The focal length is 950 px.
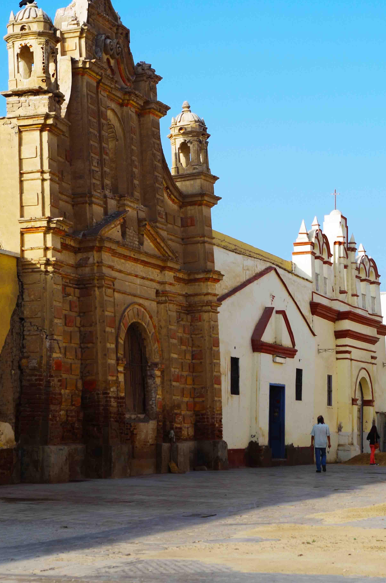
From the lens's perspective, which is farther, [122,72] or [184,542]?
[122,72]

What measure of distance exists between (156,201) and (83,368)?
18.2ft

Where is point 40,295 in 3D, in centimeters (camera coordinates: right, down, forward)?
(-292, 8, 1821)

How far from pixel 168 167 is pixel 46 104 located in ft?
18.5

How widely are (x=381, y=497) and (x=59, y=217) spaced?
8056mm

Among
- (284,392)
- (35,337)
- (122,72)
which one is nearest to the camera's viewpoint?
(35,337)

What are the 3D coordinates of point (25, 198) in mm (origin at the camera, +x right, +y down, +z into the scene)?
(-3292, -1835, 18723)

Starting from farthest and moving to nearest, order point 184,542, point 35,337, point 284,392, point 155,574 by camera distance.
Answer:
point 284,392, point 35,337, point 184,542, point 155,574

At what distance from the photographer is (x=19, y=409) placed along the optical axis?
1782cm

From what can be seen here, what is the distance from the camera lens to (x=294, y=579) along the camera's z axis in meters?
7.39

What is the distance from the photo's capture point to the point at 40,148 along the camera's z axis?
61.9 ft

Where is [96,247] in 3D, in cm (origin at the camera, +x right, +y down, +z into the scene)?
(-198, -90, 1938)

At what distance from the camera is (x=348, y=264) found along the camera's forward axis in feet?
119

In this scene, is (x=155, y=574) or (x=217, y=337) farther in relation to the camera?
(x=217, y=337)

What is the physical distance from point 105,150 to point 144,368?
5.01 meters

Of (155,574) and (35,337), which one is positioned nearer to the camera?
(155,574)

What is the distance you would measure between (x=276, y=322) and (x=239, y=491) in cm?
1227

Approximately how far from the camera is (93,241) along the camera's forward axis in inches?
762

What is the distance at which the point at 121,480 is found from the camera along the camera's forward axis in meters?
18.6

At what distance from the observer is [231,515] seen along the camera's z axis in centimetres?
1238

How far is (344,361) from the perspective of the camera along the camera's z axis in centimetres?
3402

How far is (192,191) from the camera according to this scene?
81.3 feet

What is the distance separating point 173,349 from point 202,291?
1885mm
